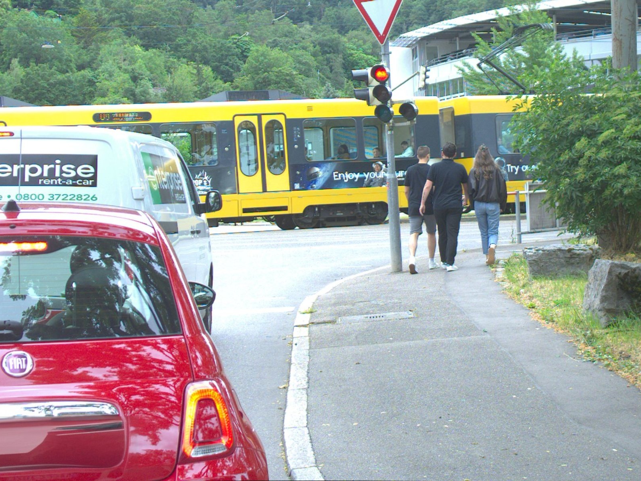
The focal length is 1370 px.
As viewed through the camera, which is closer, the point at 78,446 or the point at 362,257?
the point at 78,446

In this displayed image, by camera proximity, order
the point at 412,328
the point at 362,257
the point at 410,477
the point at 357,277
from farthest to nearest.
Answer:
1. the point at 362,257
2. the point at 357,277
3. the point at 412,328
4. the point at 410,477

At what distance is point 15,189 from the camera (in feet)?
29.9

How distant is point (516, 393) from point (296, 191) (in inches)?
1060

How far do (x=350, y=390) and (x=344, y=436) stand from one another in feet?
5.05

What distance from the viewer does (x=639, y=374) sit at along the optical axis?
961 cm

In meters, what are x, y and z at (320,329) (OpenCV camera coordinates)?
(0.00, 0.87, 13.52)

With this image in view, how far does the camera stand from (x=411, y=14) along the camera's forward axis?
63.5ft

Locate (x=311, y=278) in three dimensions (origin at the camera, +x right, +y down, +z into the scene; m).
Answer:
(-0.12, 0.56, 20.35)

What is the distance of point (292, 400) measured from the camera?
9.83 metres

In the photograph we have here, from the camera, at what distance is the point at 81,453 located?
4.14 metres

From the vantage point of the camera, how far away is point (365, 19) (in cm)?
1988

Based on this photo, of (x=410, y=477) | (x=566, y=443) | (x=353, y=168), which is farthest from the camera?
(x=353, y=168)

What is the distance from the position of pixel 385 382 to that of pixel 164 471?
5.88 meters

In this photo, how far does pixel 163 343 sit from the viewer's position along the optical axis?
4.25 metres

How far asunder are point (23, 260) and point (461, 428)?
4.21 meters

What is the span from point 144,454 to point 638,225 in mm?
15399

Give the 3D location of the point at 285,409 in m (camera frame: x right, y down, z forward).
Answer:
(-0.24, 1.16, 9.45)

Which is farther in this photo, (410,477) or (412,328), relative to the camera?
(412,328)

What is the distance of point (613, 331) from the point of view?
11.1 metres

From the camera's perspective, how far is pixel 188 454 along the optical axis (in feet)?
13.7

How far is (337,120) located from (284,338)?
23303mm

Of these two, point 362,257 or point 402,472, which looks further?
point 362,257
